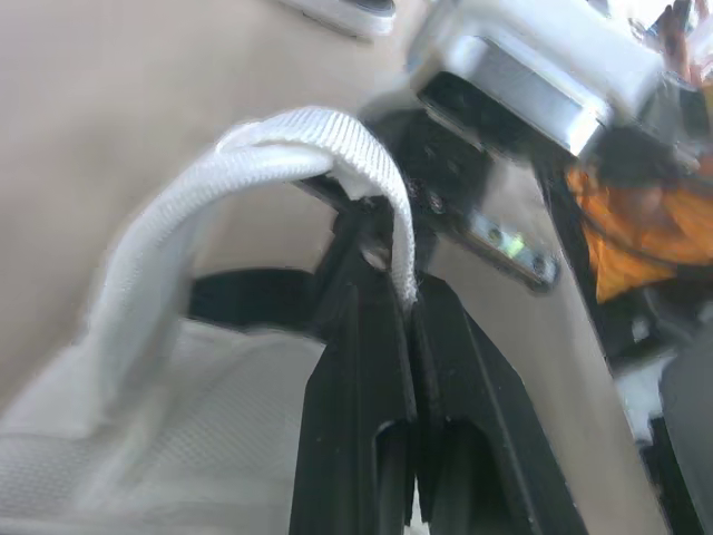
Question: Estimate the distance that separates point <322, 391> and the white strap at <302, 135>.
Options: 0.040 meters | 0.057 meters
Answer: 0.040 meters

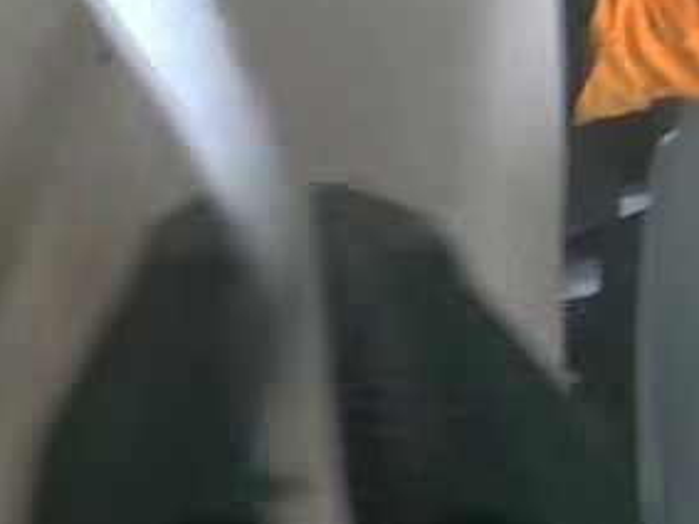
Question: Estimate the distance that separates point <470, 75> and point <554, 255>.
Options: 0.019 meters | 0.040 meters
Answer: 0.040 meters

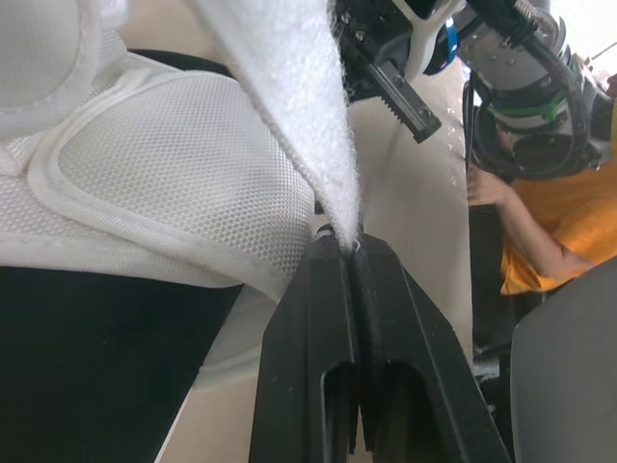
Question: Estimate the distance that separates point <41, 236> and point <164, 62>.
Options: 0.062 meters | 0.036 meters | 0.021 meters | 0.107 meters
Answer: 0.107 meters

